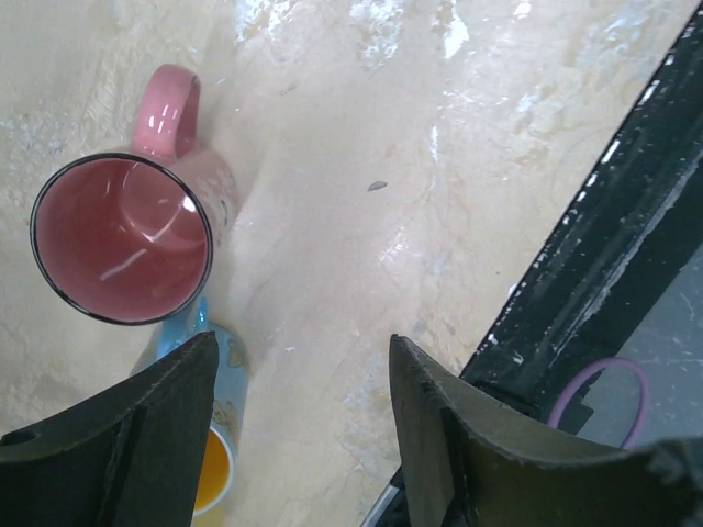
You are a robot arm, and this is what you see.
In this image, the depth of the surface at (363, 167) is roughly 13.4 inches.
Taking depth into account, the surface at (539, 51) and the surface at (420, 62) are 3.3 inches apart.
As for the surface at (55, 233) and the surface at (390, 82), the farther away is the surface at (390, 82).
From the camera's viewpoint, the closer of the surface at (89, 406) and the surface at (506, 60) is the surface at (89, 406).
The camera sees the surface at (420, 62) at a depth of 12.6 inches.
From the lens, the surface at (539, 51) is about 12.9 inches away.
